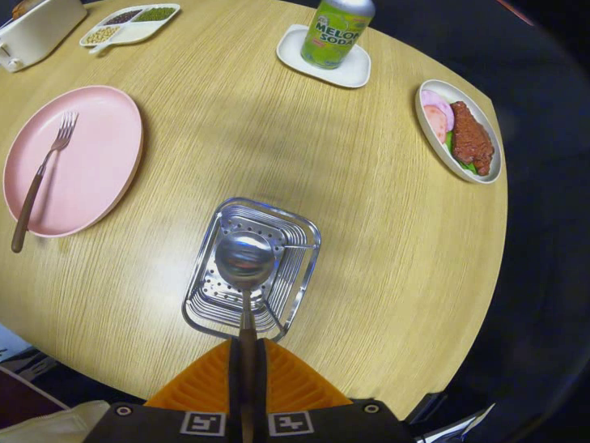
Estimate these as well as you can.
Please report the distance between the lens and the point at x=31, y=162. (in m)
It's about 0.188 metres away.

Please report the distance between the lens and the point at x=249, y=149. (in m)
It's about 0.266 metres away.

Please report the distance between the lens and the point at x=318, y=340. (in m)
It's about 0.261 metres away.

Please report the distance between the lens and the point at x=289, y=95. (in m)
It's about 0.284 metres away.

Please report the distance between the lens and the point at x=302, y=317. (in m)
It's about 0.259 metres away.

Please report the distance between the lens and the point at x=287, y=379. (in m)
It's about 0.092 metres away.

